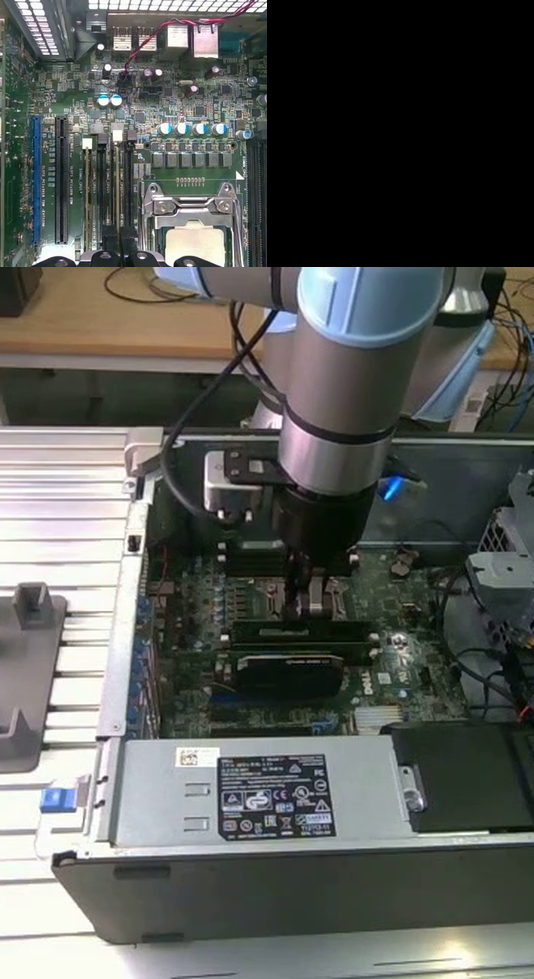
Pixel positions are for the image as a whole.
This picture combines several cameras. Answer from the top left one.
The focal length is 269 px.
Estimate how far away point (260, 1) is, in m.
0.155
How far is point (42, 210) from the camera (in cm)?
19.7
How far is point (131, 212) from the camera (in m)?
0.197
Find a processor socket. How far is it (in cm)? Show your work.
Pixel: (193, 240)
Edge pixels: (142, 228), (242, 228)
Size in the image = 242 - 142 = 100 px
Actual size ~ 7.6 cm
Distance from the camera = focal length * actual size / size in the image = 269 * 7.6 / 100 = 20.4 cm
